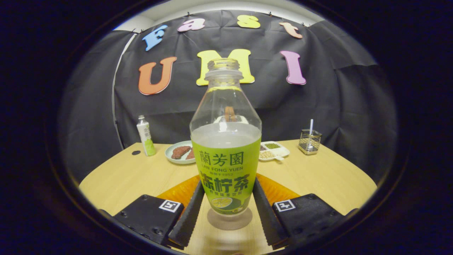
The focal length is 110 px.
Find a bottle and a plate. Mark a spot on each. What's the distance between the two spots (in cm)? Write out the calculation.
Bottle: pixel (225, 122), depth ≈ 8.0 cm
Plate: pixel (181, 161), depth ≈ 37.5 cm
Offset in the image plane ≈ 22.1 cm
Depth offset = 37.5 − 8.0 = 29.5 cm
Distance = √(offset in the image plane² + depth offset²) = √(22.1² + 29.5²) = 36.9 cm
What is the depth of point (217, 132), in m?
0.08
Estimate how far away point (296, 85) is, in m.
0.59
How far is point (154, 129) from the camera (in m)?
0.62
